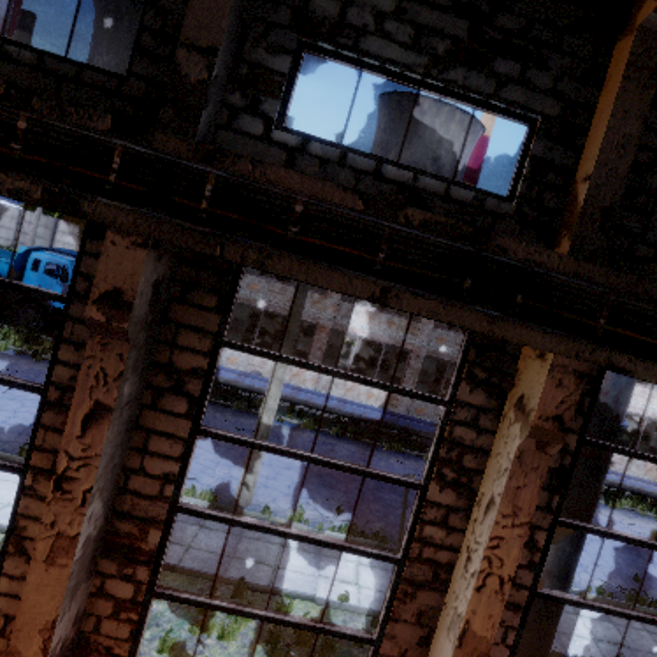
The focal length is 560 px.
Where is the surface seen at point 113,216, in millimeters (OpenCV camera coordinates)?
(-1967, -1064, 5624)

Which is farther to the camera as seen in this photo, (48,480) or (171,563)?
(171,563)

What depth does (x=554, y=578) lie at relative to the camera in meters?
7.82

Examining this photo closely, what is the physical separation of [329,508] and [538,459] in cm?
1216

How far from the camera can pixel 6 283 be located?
6804 millimetres

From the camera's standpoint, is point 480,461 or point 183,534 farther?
point 183,534

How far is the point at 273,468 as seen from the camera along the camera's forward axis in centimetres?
1915

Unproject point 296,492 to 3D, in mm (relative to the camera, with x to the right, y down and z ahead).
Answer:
(-848, 4994, 17683)

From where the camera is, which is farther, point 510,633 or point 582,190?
point 510,633

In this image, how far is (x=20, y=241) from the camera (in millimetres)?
52208

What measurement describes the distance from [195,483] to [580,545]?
11600 millimetres

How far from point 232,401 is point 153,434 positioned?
1875 centimetres

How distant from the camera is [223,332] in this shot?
6.72 meters

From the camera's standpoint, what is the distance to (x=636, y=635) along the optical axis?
13875mm

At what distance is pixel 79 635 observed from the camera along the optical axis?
283 inches

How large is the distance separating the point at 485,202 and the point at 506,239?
3.59 feet

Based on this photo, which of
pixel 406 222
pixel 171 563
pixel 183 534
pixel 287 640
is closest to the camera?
pixel 406 222

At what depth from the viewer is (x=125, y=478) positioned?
274 inches

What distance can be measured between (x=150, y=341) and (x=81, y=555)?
2343 mm

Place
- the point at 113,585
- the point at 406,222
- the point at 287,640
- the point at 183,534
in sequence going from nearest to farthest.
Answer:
the point at 406,222 → the point at 113,585 → the point at 287,640 → the point at 183,534

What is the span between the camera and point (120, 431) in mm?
6437

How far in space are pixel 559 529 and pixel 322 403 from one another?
17001mm

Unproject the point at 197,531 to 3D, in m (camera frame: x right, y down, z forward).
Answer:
(-3.00, 4.84, 14.25)
